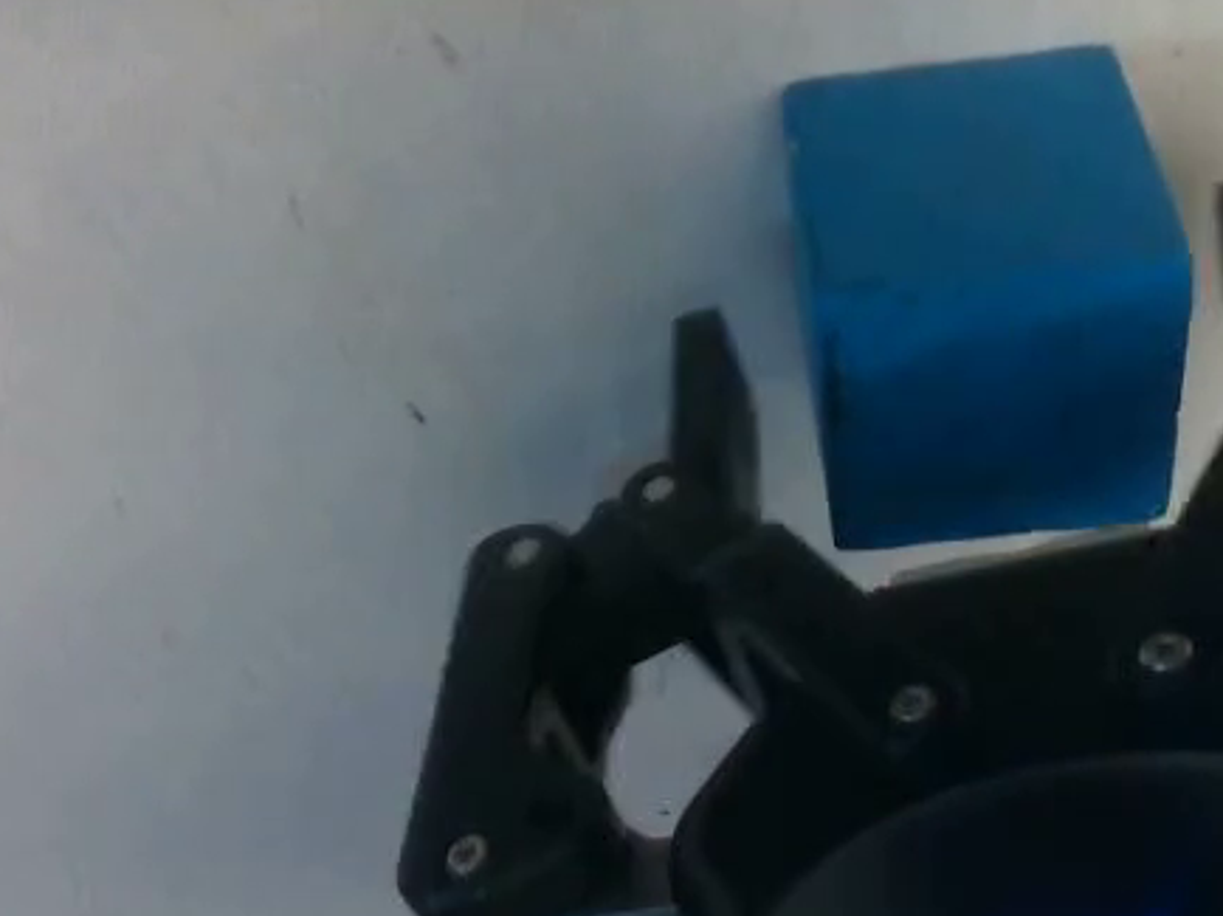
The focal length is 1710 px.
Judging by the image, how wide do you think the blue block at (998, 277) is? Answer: 4.8 centimeters.
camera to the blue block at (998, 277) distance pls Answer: 21.4 centimeters.
